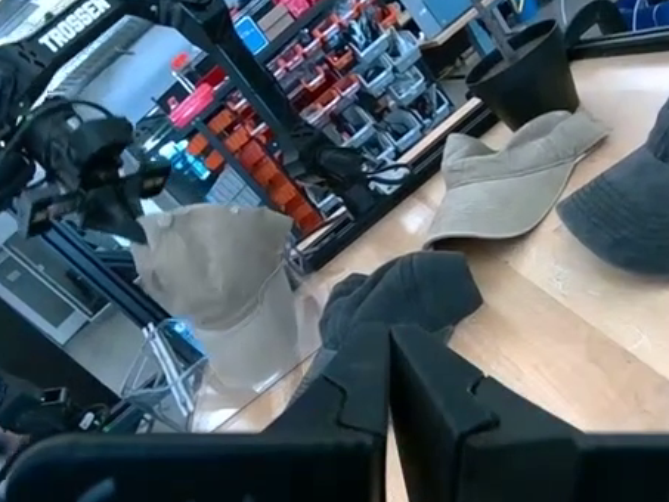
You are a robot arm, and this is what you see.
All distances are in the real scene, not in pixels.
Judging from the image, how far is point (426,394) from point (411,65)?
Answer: 2324mm.
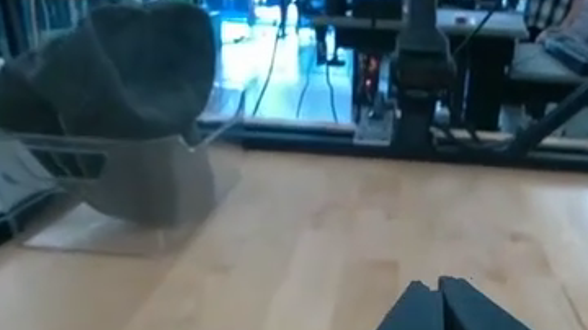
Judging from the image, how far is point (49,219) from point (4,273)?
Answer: 78mm.
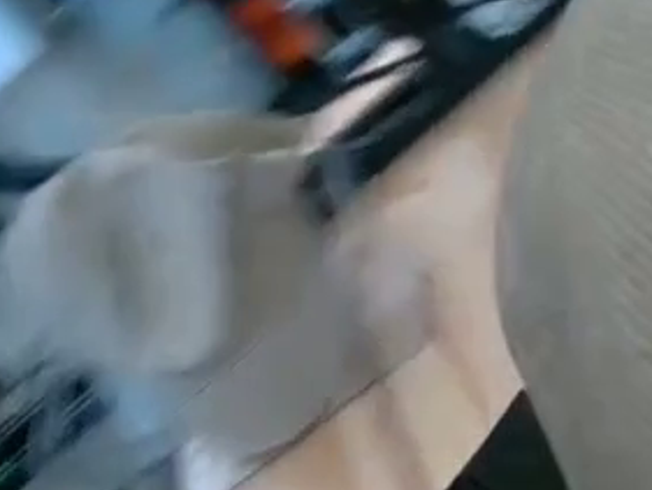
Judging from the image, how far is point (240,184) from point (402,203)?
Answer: 201mm.
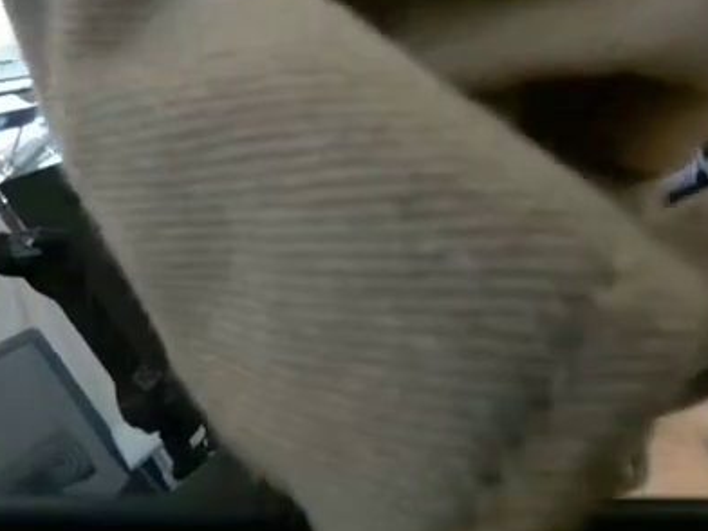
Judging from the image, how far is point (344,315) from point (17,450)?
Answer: 1706mm.
